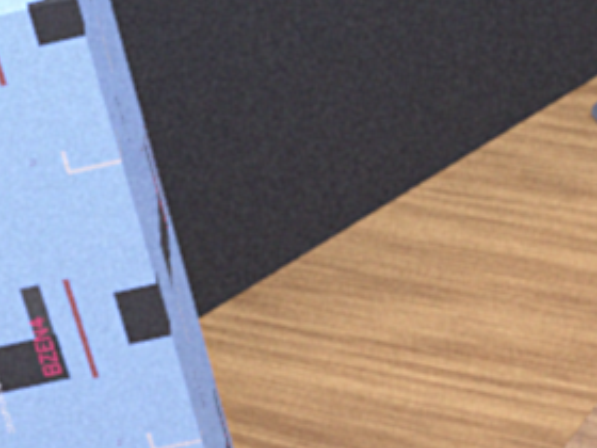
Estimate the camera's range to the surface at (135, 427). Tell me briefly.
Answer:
45.9 cm from the camera.
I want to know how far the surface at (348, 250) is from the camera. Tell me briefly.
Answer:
Close to 62.5 cm.
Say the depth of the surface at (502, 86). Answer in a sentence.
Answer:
It's roughly 65.5 cm from the lens.
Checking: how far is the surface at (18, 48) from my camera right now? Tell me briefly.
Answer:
Close to 41.0 cm.
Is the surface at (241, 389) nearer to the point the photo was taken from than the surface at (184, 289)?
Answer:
no
